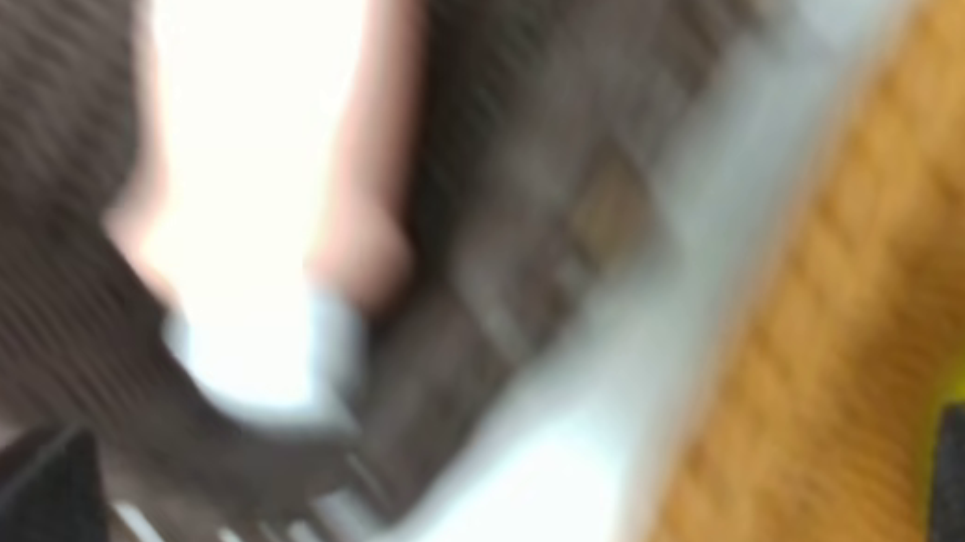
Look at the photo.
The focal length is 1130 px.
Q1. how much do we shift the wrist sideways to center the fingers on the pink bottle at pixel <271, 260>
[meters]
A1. left by 0.044

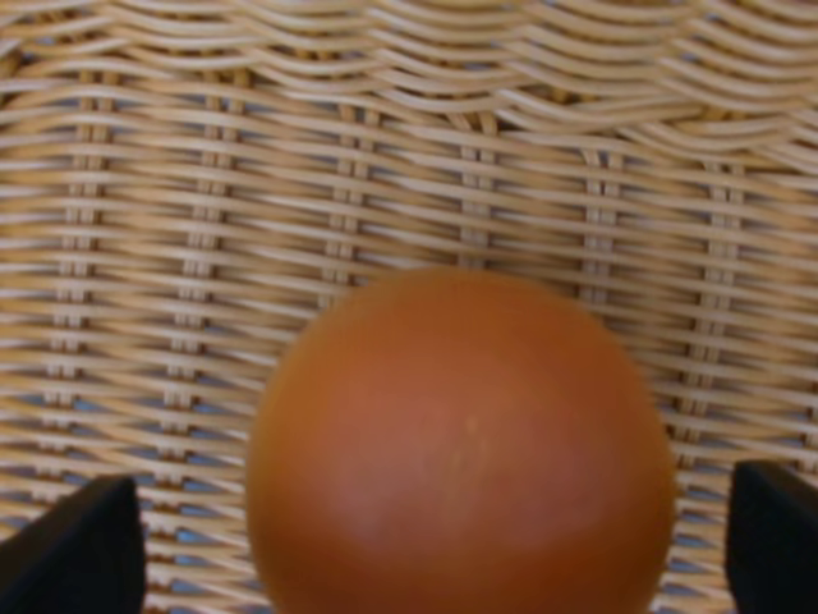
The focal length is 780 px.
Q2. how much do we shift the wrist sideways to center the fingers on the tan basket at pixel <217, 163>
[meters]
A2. left by 0.040

